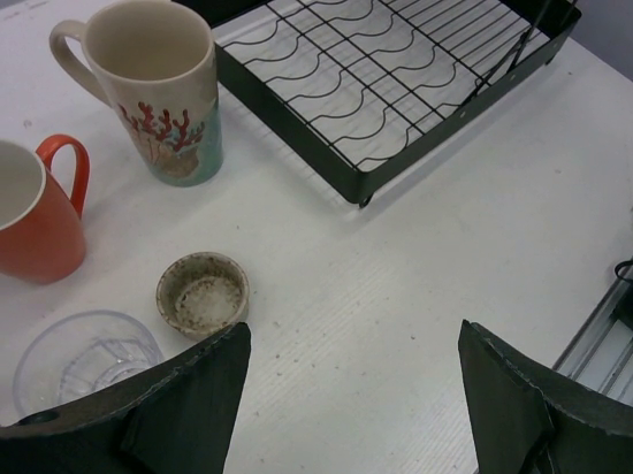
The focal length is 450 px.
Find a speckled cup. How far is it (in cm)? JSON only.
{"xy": [203, 290], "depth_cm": 39.3}
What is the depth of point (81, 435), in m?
0.07
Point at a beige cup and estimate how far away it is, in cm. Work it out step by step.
Location: (150, 48)
Endpoints: (118, 114), (211, 34)
Span in the image = sqrt((211 - 118)^2 + (114 - 34)^2) = 123 px
Physical span ≈ 9.7 cm
Distance = focal length * physical span / span in the image = 450 * 9.7 / 123 = 35.5 cm
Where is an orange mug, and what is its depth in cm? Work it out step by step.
Location: (42, 238)
Endpoints: (44, 139), (44, 282)
Span in the image = 282 - 139 = 143 px
Physical span ≈ 11.4 cm
Distance = focal length * physical span / span in the image = 450 * 11.4 / 143 = 35.9 cm
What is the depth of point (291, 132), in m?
0.44
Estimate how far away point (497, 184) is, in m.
0.51
